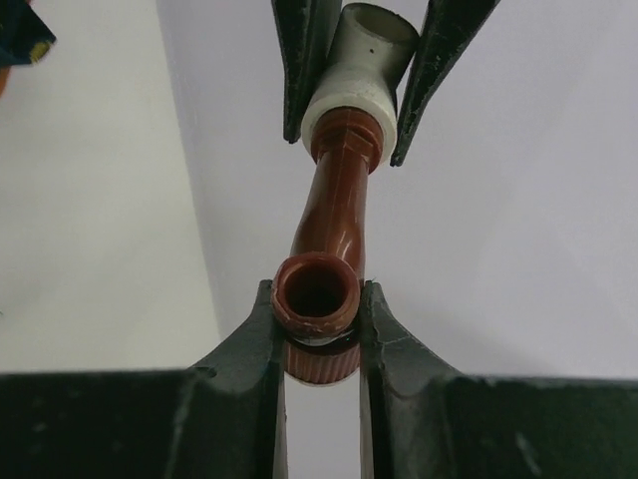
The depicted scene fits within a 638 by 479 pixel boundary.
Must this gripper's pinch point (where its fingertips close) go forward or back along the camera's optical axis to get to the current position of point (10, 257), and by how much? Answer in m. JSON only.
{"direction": "forward", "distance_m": 0.154}

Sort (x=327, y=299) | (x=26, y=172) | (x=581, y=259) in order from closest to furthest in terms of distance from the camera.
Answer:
(x=327, y=299) → (x=26, y=172) → (x=581, y=259)

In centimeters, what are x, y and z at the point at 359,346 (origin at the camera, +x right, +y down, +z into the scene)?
(1.1, 2.9, 11.6)

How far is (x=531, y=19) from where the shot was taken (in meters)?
0.601

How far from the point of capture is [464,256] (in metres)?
0.690

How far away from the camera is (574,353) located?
0.710m

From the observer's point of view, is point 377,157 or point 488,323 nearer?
point 377,157

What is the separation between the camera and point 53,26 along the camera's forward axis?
379 millimetres

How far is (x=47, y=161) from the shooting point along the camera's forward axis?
0.353m

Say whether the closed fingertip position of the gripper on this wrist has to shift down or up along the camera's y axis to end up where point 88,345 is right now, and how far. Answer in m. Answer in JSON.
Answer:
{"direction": "down", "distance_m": 0.074}

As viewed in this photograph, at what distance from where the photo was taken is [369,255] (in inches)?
27.68

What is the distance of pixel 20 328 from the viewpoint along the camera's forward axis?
305mm

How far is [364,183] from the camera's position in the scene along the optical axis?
5.90 inches

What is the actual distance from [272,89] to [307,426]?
23.02 inches

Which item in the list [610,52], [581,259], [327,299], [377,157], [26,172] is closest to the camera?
[327,299]

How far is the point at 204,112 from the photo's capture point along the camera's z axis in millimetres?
669

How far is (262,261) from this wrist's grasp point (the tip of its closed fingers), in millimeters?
579

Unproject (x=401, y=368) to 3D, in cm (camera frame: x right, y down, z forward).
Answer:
(1.5, 2.3, 7.5)

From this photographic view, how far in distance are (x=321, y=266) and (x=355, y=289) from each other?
0.41 inches

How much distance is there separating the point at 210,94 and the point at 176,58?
7.0cm

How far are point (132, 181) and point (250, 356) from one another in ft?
1.496

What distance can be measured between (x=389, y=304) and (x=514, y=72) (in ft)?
1.328

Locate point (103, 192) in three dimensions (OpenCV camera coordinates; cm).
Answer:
(-21.1, -4.6, 42.7)

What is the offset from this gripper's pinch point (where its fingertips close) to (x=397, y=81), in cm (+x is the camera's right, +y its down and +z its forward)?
(2.9, -8.2, 2.5)

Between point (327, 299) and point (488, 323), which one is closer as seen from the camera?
point (327, 299)

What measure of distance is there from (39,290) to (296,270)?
298 mm

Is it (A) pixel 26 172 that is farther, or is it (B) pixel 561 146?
(B) pixel 561 146
